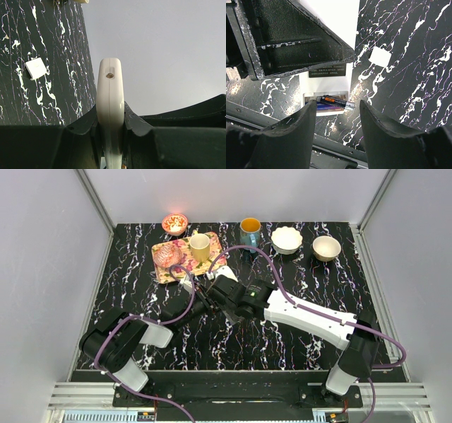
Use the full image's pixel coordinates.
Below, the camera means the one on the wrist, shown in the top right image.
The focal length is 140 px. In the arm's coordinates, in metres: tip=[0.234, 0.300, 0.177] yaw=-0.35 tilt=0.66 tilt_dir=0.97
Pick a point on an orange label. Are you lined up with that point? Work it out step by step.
Orange label: at (328, 99)
Where the gripper would land if lowered straight down: (338, 103)
Offset right in the picture ≈ -0.011 m
Offset up in the picture ≈ 0.006 m
Picture right, in the arm's axes = (cos(yaw), sin(yaw)) = (cos(-0.35), sin(-0.35)) = (0.939, -0.343)
Picture up, in the arm's axes = (-sin(yaw), cos(yaw)) = (0.343, 0.939)
Move = offset right × picture right + offset up × picture up = -0.011 × (0.939, -0.343) + 0.006 × (0.343, 0.939) = (-0.008, 0.009) m
New position = tip + move = (0.234, 0.300) + (-0.008, 0.009) = (0.226, 0.309) m
Length of the move = √((-0.008)² + 0.009²) = 0.012 m
Lined up (within 0.02 m)? 0.012 < 0.02, so yes
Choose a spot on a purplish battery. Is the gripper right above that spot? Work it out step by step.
Purplish battery: at (324, 106)
Where the gripper would land if lowered straight down: (338, 103)
Offset right in the picture ≈ -0.014 m
Offset up in the picture ≈ -0.004 m
Picture right, in the arm's axes = (cos(yaw), sin(yaw)) = (cos(-0.35), sin(-0.35)) = (0.939, -0.343)
Picture up, in the arm's axes = (-sin(yaw), cos(yaw)) = (0.343, 0.939)
Move = offset right × picture right + offset up × picture up = -0.014 × (0.939, -0.343) + (-0.004) × (0.343, 0.939) = (-0.015, 0.001) m
New position = tip + move = (0.234, 0.300) + (-0.015, 0.001) = (0.219, 0.301) m
Length of the move = √((-0.015)² + 0.001²) = 0.015 m
Lined up (within 0.02 m)? 0.015 < 0.02, so yes
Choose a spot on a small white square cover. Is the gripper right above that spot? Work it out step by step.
Small white square cover: at (381, 56)
Where the gripper would land if lowered straight down: (338, 103)
Offset right in the picture ≈ 0.132 m
Offset up in the picture ≈ 0.046 m
Picture right, in the arm's axes = (cos(yaw), sin(yaw)) = (cos(-0.35), sin(-0.35)) = (0.939, -0.343)
Picture up, in the arm's axes = (-sin(yaw), cos(yaw)) = (0.343, 0.939)
Move = offset right × picture right + offset up × picture up = 0.132 × (0.939, -0.343) + 0.046 × (0.343, 0.939) = (0.140, -0.002) m
New position = tip + move = (0.234, 0.300) + (0.140, -0.002) = (0.374, 0.298) m
Length of the move = √(0.140² + (-0.002)²) = 0.140 m
Lined up (within 0.02 m)? 0.140 ≥ 0.02, so no
